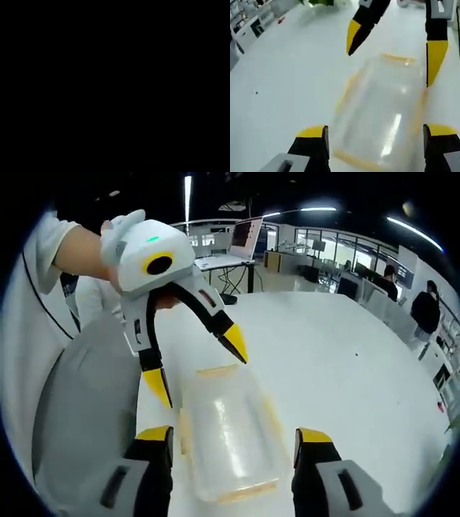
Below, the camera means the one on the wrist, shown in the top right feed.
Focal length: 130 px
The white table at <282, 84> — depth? about 36.4 cm
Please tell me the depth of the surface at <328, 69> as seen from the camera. about 33.8 cm
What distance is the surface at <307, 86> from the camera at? about 32.7 cm
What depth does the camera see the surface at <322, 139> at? about 9.7 cm
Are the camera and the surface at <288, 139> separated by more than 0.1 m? yes
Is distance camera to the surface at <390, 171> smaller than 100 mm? no
